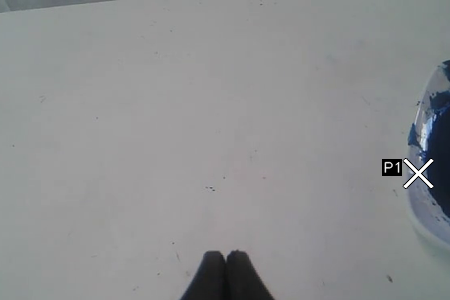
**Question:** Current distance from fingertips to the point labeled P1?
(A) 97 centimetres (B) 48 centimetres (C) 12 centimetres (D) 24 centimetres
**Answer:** D

